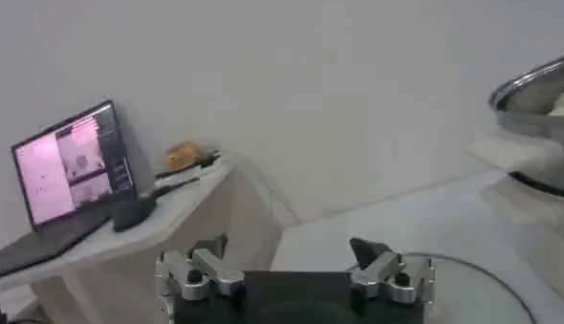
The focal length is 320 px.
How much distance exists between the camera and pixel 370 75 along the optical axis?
644 mm

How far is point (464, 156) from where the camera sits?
654 millimetres

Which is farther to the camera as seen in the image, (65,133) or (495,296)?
(65,133)

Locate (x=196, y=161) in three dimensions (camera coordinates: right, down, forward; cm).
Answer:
(-19.2, -0.2, 70.5)

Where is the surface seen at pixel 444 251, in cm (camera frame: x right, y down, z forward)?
(24.7, 13.7, 48.1)

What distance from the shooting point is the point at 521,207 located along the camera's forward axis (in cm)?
30.2

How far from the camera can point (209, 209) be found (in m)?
0.79

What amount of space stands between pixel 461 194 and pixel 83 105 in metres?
0.89

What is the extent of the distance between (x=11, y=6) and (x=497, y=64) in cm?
108.2

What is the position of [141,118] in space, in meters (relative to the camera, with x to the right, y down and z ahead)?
(-0.345, -0.107, 0.766)

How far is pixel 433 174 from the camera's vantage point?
0.68m

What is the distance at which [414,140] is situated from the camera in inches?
26.14

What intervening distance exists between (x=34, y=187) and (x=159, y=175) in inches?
15.01

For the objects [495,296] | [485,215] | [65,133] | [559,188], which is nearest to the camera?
[559,188]

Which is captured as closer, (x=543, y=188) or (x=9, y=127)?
(x=543, y=188)

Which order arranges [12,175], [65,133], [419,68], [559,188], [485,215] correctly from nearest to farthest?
[559,188] < [485,215] < [419,68] < [65,133] < [12,175]

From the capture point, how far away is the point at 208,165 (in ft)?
2.29

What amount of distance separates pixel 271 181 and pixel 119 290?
588mm

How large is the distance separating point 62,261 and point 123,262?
0.42m

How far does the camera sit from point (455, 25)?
0.59m

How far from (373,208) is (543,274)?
0.34 meters

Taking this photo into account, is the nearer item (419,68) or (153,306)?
(419,68)

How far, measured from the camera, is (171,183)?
689 mm
